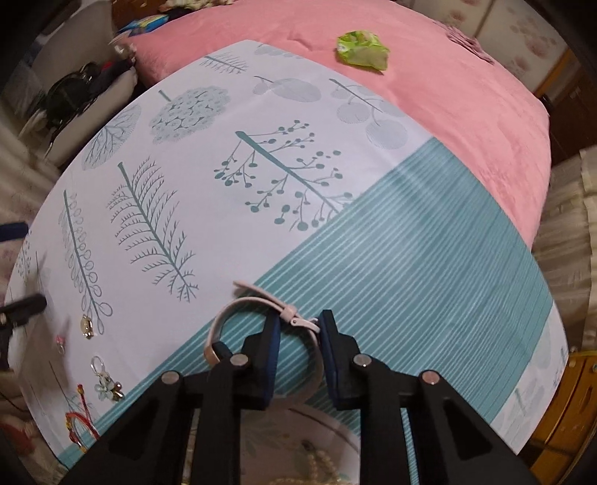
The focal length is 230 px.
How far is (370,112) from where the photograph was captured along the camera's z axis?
169mm

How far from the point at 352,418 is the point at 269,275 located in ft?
0.346

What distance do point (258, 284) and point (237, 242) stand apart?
0.099 feet

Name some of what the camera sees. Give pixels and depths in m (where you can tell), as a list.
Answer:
- green wrapper (362, 49)
- red string bracelet (78, 422)
- pale pink watch (224, 317): 0.127 m

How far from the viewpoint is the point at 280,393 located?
118 mm

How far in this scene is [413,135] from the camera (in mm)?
164

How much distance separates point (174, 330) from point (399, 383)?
0.130 m

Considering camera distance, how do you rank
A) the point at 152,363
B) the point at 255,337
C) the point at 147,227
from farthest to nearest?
the point at 147,227 → the point at 152,363 → the point at 255,337

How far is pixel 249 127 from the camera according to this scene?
162 mm

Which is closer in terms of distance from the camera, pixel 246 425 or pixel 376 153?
pixel 246 425

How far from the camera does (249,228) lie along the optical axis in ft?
0.464

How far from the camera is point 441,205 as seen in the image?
0.486ft

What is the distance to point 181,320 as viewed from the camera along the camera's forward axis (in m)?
0.127

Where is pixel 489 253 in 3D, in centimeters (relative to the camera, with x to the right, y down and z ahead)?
(15.7, -0.3, 13.9)

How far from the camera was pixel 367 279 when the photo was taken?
135mm

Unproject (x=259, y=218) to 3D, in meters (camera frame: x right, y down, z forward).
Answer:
(-0.026, -0.025, 0.143)

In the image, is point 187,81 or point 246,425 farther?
point 187,81

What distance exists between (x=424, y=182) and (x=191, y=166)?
0.595 ft
